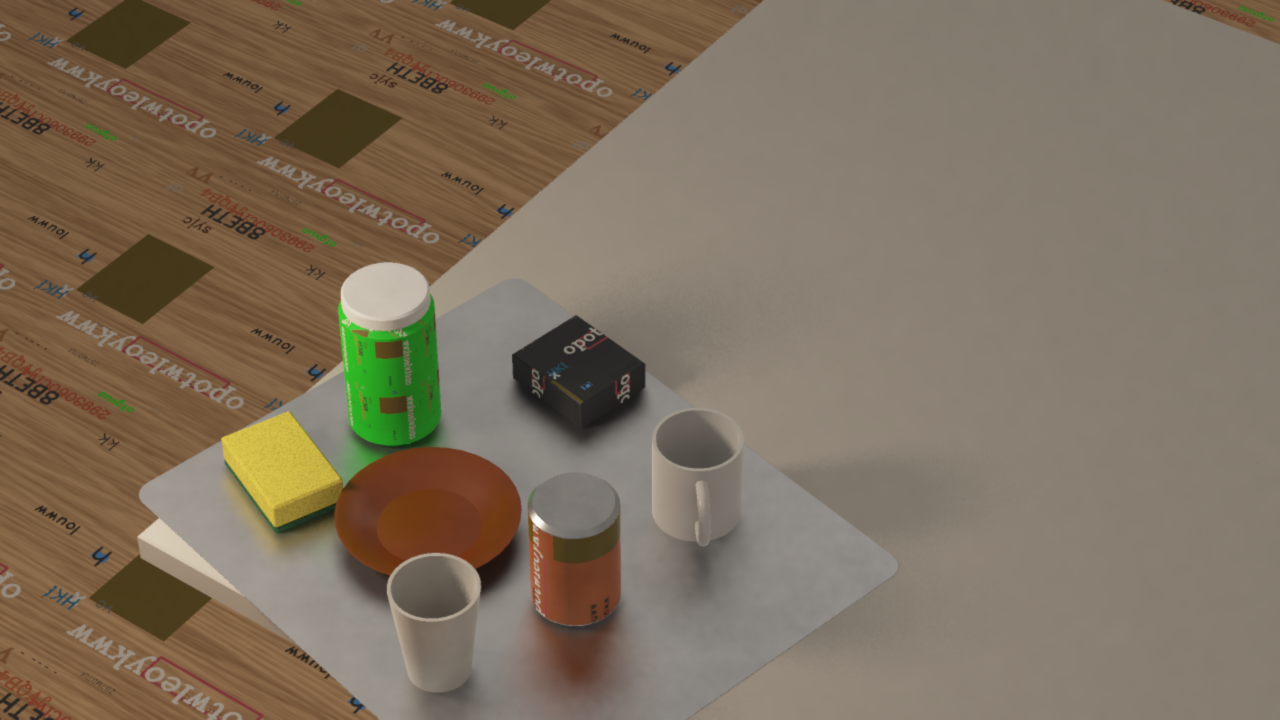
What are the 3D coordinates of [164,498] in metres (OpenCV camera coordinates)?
(-0.405, 0.118, 2.479)

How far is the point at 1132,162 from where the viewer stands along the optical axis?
111.04 inches

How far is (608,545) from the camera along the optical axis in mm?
2319

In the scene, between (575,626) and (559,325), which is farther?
(559,325)

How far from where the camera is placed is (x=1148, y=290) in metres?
2.680

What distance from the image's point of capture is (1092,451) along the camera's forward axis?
2522 mm

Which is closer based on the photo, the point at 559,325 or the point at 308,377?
the point at 559,325

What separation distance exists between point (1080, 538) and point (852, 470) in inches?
8.03

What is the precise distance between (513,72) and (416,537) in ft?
6.033

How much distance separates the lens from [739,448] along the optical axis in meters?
2.405

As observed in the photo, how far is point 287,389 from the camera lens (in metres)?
3.692

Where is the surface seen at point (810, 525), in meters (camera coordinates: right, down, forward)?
(0.144, 0.139, 2.455)

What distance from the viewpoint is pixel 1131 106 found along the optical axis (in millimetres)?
2887

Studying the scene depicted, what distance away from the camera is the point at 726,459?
2.463 meters

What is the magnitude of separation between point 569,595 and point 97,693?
1.140 meters

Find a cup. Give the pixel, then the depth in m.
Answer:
[436, 618], 2.247 m

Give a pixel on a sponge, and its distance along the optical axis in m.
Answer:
[282, 471], 2.459 m

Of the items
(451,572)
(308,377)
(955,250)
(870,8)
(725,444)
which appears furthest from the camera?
(308,377)

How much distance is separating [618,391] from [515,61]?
67.95 inches
